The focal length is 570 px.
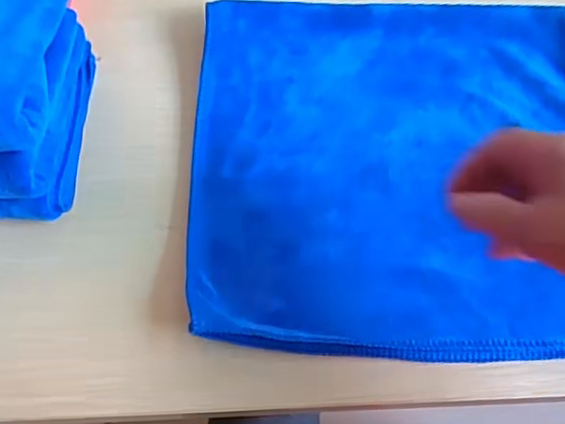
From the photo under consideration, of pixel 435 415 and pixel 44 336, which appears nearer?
pixel 44 336

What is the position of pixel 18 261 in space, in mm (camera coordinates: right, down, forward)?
(-207, 39, 441)

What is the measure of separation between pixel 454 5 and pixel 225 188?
0.274 meters

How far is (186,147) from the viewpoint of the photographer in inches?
18.40

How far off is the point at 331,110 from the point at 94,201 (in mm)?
210

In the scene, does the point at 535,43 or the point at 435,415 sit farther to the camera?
the point at 435,415

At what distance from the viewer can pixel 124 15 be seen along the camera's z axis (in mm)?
538

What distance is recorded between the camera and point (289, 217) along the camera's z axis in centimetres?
43.0

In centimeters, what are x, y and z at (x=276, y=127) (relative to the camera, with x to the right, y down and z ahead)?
(-0.5, -6.7, 47.1)

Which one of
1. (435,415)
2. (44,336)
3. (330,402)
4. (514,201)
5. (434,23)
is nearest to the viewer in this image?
(514,201)

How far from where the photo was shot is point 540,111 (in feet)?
1.560

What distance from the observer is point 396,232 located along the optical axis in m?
0.425

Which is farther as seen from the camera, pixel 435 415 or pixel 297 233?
pixel 435 415

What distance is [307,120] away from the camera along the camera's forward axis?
0.474m

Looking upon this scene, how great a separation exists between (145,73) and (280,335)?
27.2 centimetres

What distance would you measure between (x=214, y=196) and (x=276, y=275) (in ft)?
0.260

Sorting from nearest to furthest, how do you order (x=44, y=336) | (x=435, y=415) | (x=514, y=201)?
1. (x=514, y=201)
2. (x=44, y=336)
3. (x=435, y=415)

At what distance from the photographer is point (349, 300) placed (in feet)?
1.310

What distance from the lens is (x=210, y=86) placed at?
0.486 m

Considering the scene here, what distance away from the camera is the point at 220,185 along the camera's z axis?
1.445ft

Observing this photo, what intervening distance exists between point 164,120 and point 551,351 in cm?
35.2

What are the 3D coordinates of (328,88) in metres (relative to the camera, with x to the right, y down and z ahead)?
(0.039, -0.102, 0.490)

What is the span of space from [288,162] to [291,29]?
0.136 metres
